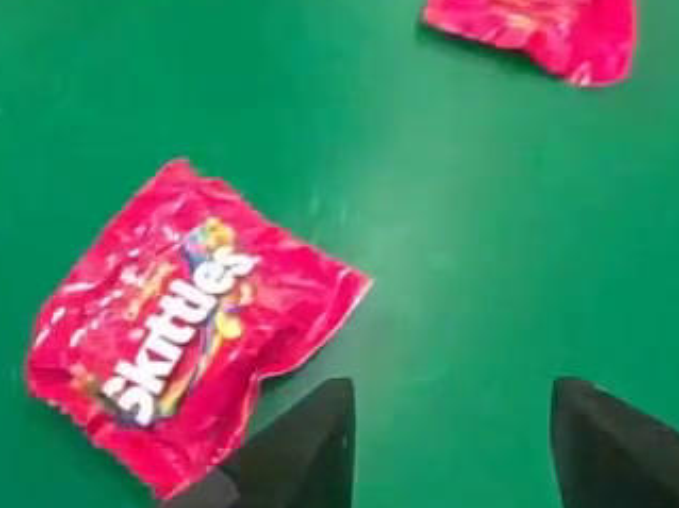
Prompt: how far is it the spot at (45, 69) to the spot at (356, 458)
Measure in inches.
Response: 5.9 in.

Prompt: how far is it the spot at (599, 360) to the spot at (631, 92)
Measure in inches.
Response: 4.0 in.

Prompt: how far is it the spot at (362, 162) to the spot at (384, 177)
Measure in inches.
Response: 0.3 in.

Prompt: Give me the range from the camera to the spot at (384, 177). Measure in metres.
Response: 0.224 m.

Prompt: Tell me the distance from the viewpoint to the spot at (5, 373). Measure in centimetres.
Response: 19.1 cm.

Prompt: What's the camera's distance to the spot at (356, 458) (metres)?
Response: 0.196 m.

